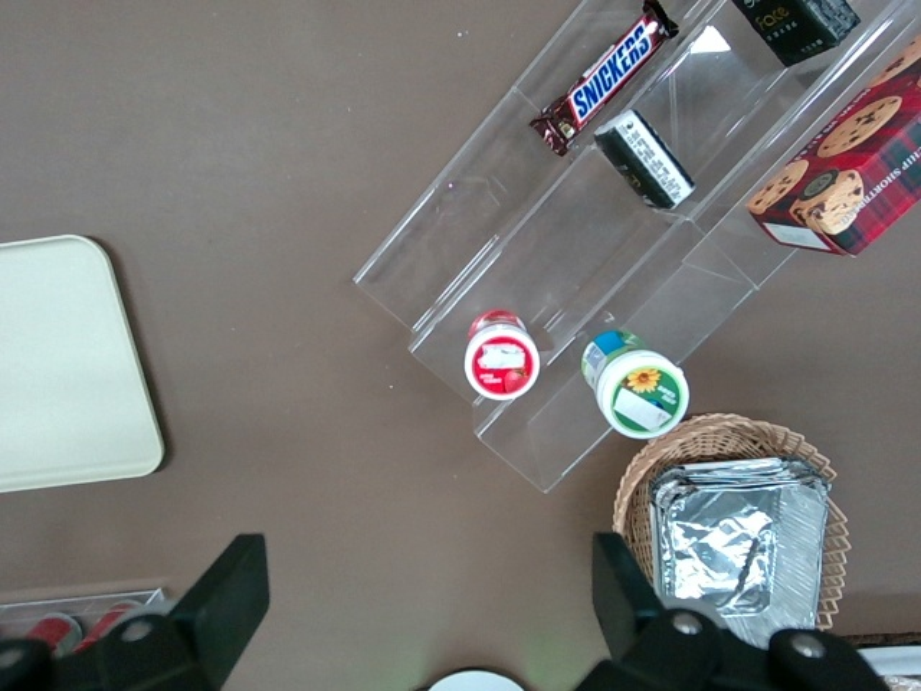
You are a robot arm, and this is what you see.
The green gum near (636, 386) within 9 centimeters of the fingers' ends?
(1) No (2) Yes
1
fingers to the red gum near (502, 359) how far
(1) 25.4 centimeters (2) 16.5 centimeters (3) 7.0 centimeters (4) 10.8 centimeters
1
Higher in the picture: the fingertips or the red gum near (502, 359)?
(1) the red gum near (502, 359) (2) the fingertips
1
